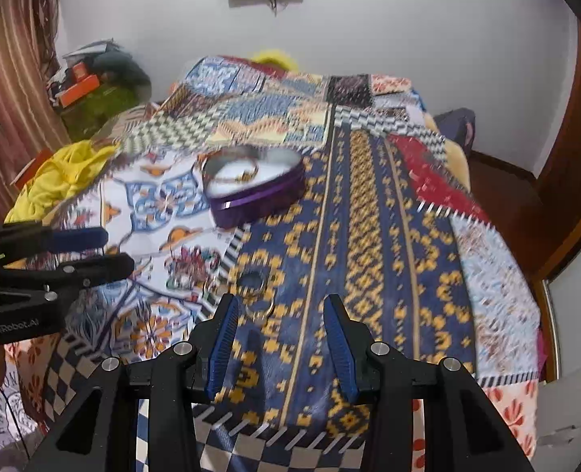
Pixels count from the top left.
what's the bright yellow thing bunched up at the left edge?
It looks like a crumpled yellow cloth.
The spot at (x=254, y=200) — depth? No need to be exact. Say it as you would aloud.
Twenty centimetres
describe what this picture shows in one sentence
A wrist or gripper camera looks over a bed with a colourful patchwork cover, with a purple round container and some small items on it, black gripper fingers in front and another black device at the left.
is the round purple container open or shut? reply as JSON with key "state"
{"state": "open"}
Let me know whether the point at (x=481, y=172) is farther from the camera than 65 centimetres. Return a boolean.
True
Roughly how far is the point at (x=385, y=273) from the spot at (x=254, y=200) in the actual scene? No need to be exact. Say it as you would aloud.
Twelve centimetres
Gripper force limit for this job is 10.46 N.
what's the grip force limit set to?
The gripper force limit is 10.46 N.
